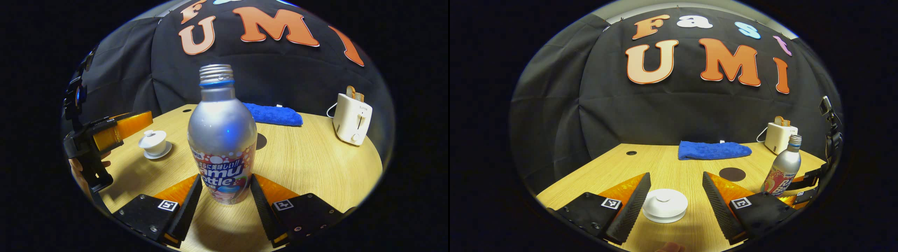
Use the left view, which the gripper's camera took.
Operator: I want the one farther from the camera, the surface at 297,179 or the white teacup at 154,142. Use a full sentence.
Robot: Depth comparison of the surface at 297,179 and the white teacup at 154,142: the farther is the white teacup at 154,142.
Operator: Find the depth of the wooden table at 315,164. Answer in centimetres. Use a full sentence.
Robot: Relative to the camera, the wooden table at 315,164 sits at a depth of 17.8 cm.
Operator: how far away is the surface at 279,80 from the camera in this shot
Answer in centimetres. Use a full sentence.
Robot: The z-distance from the camera to the surface at 279,80 is 40.0 cm.
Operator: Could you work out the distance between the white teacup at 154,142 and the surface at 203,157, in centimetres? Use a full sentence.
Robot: From the white teacup at 154,142 to the surface at 203,157 it is 22.5 cm.
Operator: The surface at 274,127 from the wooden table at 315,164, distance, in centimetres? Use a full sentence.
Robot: The distance separating the surface at 274,127 and the wooden table at 315,164 is roughly 20.9 cm.
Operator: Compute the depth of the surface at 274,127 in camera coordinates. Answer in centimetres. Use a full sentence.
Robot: The camera is separated from the surface at 274,127 by 36.1 cm.
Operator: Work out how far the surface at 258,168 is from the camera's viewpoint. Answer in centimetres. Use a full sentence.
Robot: Along the camera's viewing axis, the surface at 258,168 is 20.7 cm out.
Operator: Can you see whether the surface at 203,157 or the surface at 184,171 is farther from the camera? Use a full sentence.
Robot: Between the surface at 203,157 and the surface at 184,171, the object deeper in the scene is the surface at 184,171.
